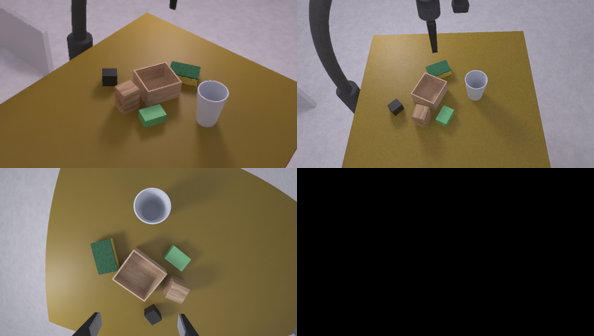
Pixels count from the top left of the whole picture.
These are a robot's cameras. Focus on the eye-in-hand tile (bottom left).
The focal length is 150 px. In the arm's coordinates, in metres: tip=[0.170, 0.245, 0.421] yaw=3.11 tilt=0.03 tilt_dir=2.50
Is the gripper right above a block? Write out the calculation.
Block: pixel (177, 257)
Going straight down, the gripper lands at: (144, 257)
Offset right in the image ≈ 0.095 m
Offset up in the image ≈ 0.002 m
Image right, in the arm's axes = (cos(yaw), sin(yaw)) = (cos(3.11), sin(3.11)) = (-1.000, 0.032)
Image up, in the arm's axes = (-sin(yaw), cos(yaw)) = (-0.032, -1.000)
Move = offset right · image right + offset up · image up = 0.095 · (-1.000, 0.032) + 0.002 · (-0.032, -1.000) = (-0.095, 0.001) m
Target = tip + move = (0.170, 0.245) + (-0.095, 0.001) = (0.075, 0.246) m
Distance to move = √((-0.095)² + 0.001²) = 0.095 m
Lined up (within 0.02 m)? 0.095 ≥ 0.02, so no
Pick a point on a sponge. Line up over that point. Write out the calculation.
Sponge: pixel (105, 256)
Going straight down, the gripper lands at: (144, 257)
Offset right in the image ≈ -0.111 m
Offset up in the image ≈ 0.008 m
Image right, in the arm's axes = (cos(yaw), sin(yaw)) = (cos(3.11), sin(3.11)) = (-1.000, 0.032)
Image up, in the arm's axes = (-sin(yaw), cos(yaw)) = (-0.032, -1.000)
Move = offset right · image right + offset up · image up = -0.111 · (-1.000, 0.032) + 0.008 · (-0.032, -1.000) = (0.111, -0.012) m
Target = tip + move = (0.170, 0.245) + (0.111, -0.012) = (0.281, 0.233) m
Distance to move = √(0.111² + (-0.012)²) = 0.112 m
Already lined up (within 0.02 m)? 0.112 ≥ 0.02, so no
